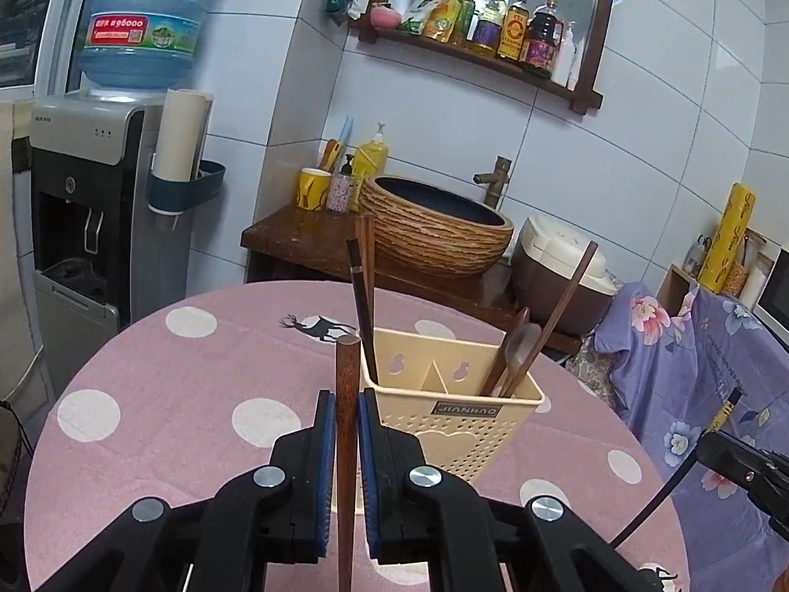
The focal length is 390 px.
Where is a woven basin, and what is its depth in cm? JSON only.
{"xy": [437, 230], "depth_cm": 76.9}
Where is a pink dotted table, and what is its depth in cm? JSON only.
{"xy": [191, 403], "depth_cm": 37.7}
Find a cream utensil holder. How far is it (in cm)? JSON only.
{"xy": [452, 415], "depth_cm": 25.4}
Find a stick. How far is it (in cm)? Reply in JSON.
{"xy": [556, 315], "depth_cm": 28.1}
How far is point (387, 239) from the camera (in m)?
0.840
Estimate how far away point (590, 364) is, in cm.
77.0
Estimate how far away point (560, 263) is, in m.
0.690
